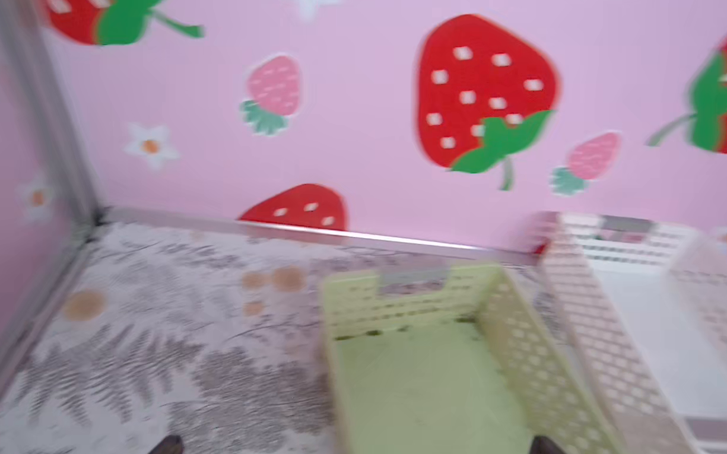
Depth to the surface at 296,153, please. 19.9 in
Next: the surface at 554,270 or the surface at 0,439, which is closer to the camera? The surface at 0,439
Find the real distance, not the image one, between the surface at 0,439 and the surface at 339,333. 11.8 in
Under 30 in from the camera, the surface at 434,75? Yes
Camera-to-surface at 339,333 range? 17.0 in
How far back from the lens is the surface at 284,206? 21.8 in
